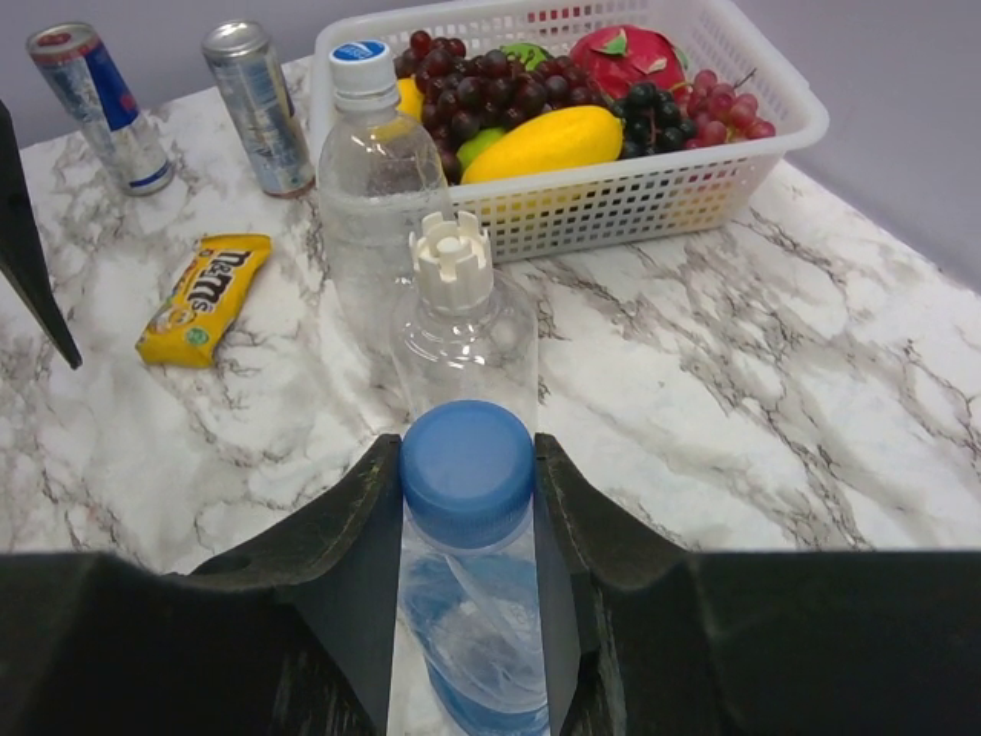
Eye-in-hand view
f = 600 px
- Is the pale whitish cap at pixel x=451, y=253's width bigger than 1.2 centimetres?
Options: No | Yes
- Yes
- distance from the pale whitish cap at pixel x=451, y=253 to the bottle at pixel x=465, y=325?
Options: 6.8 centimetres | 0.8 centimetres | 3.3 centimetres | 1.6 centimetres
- 3.3 centimetres
